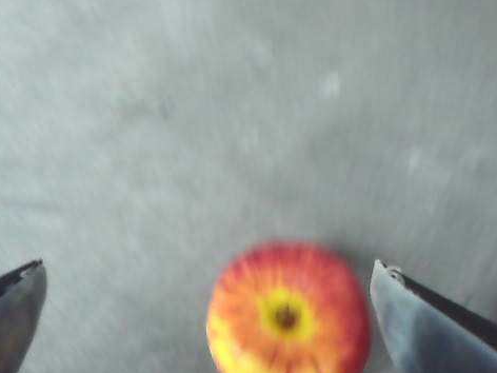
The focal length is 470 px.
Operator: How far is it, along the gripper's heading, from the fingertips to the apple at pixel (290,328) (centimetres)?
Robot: 3.6
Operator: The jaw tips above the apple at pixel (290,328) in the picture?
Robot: yes
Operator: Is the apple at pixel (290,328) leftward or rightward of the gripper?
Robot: right
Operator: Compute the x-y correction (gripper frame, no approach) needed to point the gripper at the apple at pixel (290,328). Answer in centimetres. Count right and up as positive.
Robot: 2.7, -4.7
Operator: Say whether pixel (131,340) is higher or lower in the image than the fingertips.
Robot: lower
